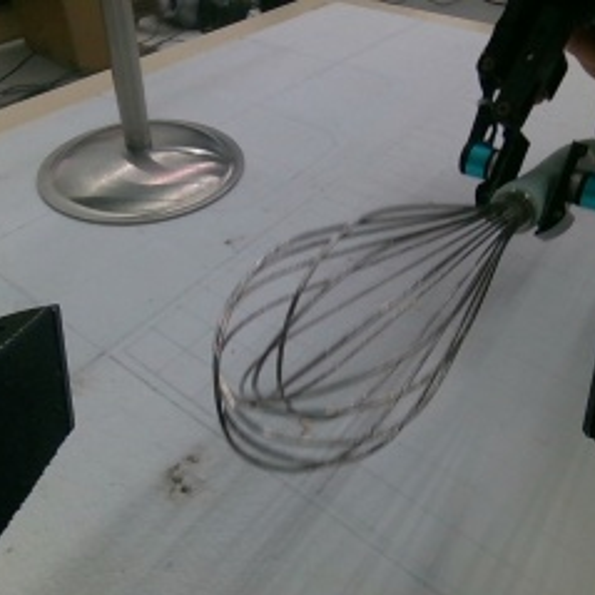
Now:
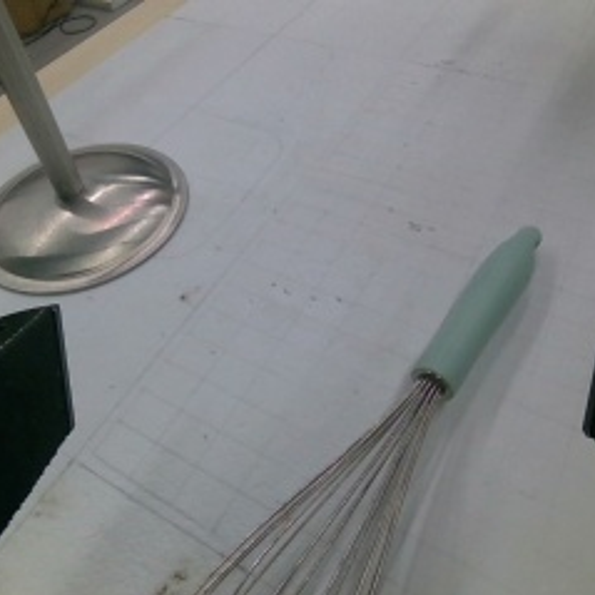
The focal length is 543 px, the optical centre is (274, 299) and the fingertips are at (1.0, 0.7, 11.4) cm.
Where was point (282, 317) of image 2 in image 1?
[318, 269]
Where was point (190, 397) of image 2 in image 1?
[223, 318]
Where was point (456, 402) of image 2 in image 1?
[475, 344]
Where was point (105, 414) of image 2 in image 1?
[141, 320]
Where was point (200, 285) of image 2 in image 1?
[245, 235]
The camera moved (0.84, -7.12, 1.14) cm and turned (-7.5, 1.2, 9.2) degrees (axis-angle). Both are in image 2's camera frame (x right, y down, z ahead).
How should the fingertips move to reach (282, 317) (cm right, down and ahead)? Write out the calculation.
In image 1: (318, 269)
Lens distortion: small
Without the rotation = (318, 269) rotated by (7.5, -1.2, -9.2) degrees = (296, 191)
Parallax in y = 191 - 317 = -126 px
Pixels from centre = 191 - 299 = -108 px
Depth = (focal length × move down - pixels from centre × move ahead) / parallax = (543 × (-7.12) - (-108) × 1.14) / (-126) = (-3866.16 - (-123.12)) / (-126) = -3743.04 / (-126) = 29.7 cm
Right of the camera = (x - centre x) × depth / focal length = (282 - 274) × 29.7 / 543 = 0.4 cm
Down from the camera = (y - centre y) × depth / focal length = (317 - 299) × 29.7 / 543 = 1.0 cm
From the fingertips = (right, down, depth) - fingertips = (0.4, 1.0, 29.7) - (1.0, 0.7, 11.4) = (-0.6, 0.3, 18.3) cm
Would closing now pinch that exact spot? no
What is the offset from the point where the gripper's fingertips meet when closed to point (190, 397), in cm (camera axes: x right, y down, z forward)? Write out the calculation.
In image 1: (223, 318)
Lens distortion: small
Without the rotation = (223, 318) rotated by (7.5, -1.2, -9.2) degrees = (209, 256)
Parallax in y = 256 - 397 = -141 px
Pixels from centre = 256 - 299 = -43 px
Depth = (focal length × move down - pixels from centre × move ahead) / parallax = (543 × (-7.12) - (-43) × 1.14) / (-141) = (-3866.16 - (-49.02)) / (-141) = -3817.14 / (-141) = 27.1 cm
Right of the camera = (x - centre x) × depth / focal length = (190 - 274) × 27.1 / 543 = -4.2 cm
Down from the camera = (y - centre y) × depth / focal length = (397 - 299) × 27.1 / 543 = 4.9 cm
From the fingertips = (right, down, depth) - fingertips = (-4.2, 4.9, 27.1) - (1.0, 0.7, 11.4) = (-5.2, 4.2, 15.7) cm
Would closing now pinch that exact spot? no
